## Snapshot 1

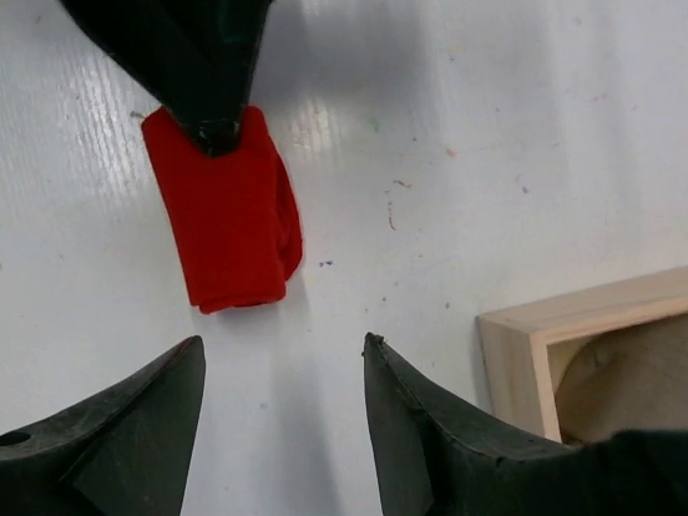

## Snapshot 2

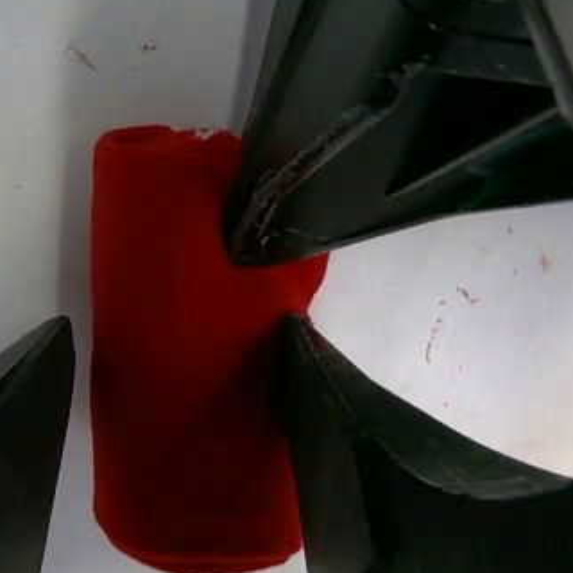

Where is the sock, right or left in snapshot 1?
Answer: left
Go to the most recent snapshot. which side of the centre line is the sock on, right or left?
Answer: left
